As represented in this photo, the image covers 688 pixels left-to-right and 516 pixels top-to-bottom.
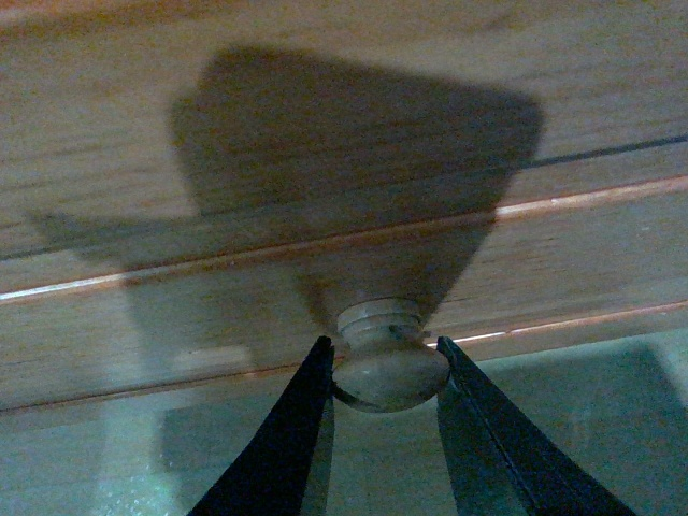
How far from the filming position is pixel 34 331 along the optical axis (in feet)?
0.274

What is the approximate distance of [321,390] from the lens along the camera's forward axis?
75 mm

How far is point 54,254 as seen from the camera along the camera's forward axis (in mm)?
67

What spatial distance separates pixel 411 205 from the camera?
6.6 cm

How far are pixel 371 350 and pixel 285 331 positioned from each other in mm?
27

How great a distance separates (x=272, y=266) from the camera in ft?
0.249

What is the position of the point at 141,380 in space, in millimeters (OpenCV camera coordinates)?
(-58, 33, 122)

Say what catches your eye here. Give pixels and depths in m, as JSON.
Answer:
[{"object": "round drawer knob", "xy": [389, 374], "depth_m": 0.082}]

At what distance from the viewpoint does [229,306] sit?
0.285 feet

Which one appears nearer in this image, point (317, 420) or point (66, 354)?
point (317, 420)

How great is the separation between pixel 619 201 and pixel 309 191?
52mm

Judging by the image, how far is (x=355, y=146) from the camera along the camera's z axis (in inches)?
2.23

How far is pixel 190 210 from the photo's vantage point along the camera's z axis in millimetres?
63

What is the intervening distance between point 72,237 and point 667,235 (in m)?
0.104

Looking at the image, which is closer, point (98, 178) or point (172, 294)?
point (98, 178)

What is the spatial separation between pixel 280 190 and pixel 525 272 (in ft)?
0.183

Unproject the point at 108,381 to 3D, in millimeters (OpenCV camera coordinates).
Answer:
(-67, 33, 122)

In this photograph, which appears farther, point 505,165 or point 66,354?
point 66,354
